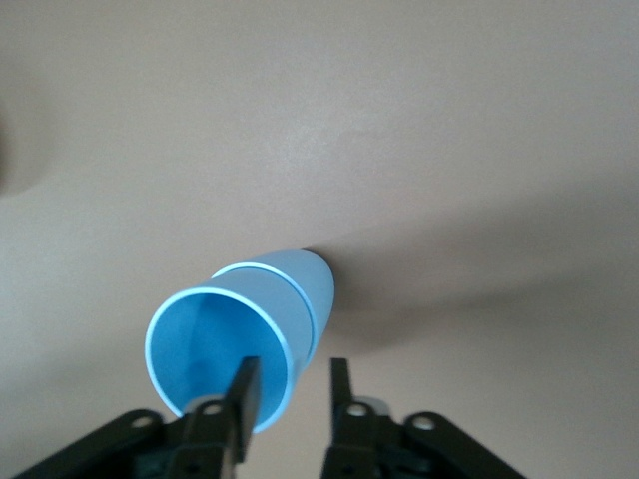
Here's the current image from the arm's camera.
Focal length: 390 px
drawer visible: No
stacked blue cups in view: Yes
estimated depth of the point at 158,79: 330 millimeters
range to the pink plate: Not in this picture
